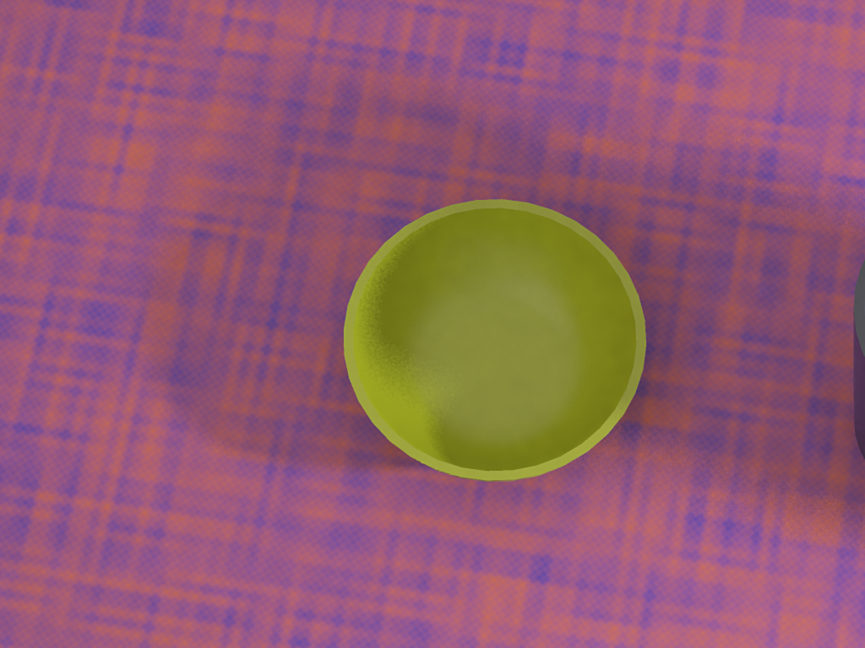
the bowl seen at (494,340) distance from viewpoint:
926 mm
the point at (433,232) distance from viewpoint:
917 mm
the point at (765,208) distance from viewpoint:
946 mm
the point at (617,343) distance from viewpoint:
911 mm
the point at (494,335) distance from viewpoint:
927 mm
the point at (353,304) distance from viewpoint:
902 mm
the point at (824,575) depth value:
900 mm
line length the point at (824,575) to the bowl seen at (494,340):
127 mm
